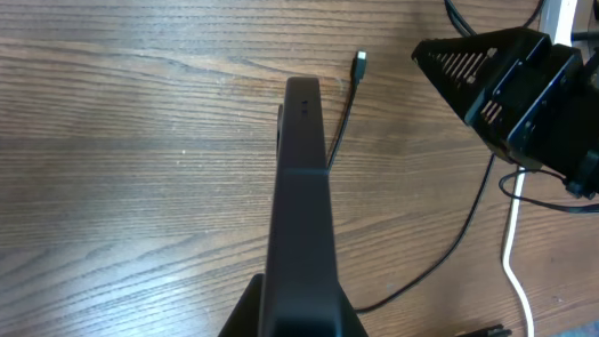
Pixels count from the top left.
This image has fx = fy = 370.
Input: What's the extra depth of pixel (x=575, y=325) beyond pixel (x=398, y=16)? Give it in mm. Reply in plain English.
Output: Approximately 335 millimeters.
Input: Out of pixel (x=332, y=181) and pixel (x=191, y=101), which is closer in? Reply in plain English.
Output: Pretty sure it's pixel (x=191, y=101).
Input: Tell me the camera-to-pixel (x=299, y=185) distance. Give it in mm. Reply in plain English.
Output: Maybe 79 millimeters.
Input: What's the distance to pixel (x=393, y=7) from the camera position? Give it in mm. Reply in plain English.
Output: The depth is 389 millimeters.
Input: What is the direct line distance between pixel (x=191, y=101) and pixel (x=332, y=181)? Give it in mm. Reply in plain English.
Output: Straight line: 171 millimeters.
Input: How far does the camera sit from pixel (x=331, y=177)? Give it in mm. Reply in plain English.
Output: Roughly 401 millimeters from the viewpoint.
